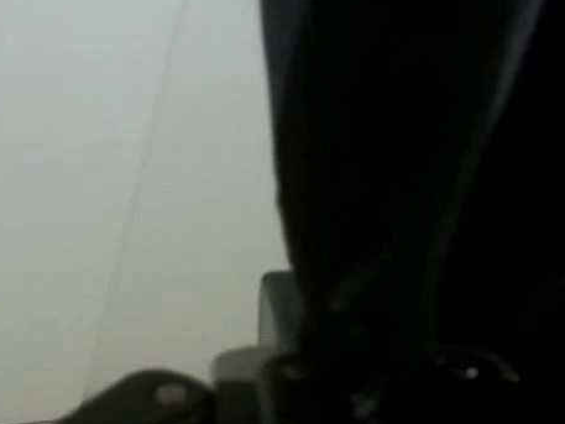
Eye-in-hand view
depth of the spot at pixel (303,378)	0.4 ft
farther of the spot at pixel (183,278) and the spot at pixel (286,388)	The spot at pixel (183,278)
depth to the spot at pixel (119,71)	6.0 ft
depth reading for the spot at pixel (66,368)	6.7 ft
the spot at pixel (11,240) distance from lens	6.0 ft
range the spot at pixel (119,71) to the spot at pixel (131,207)	1.0 ft
camera depth of the spot at pixel (131,207)	6.5 ft
